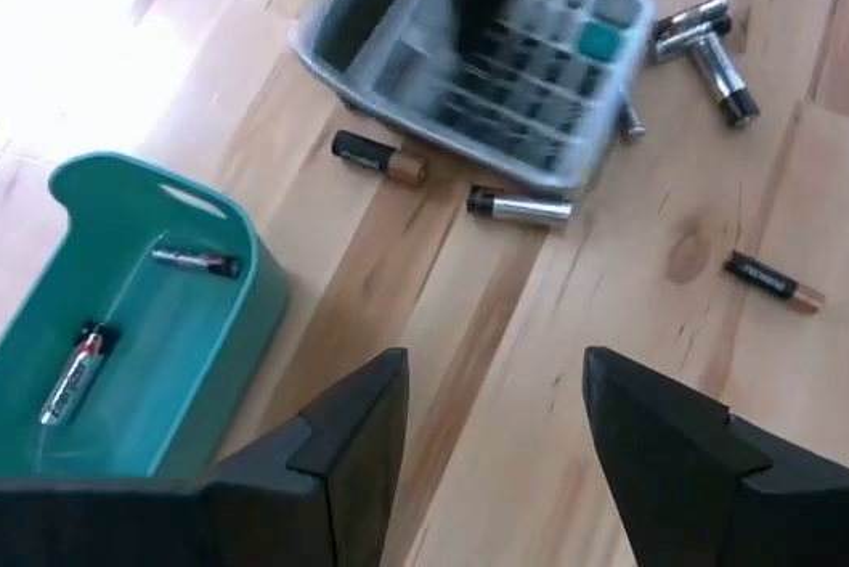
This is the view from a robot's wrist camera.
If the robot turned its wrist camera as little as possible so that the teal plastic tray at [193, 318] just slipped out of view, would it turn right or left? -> Right.
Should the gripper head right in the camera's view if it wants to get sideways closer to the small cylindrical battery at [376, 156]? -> No.
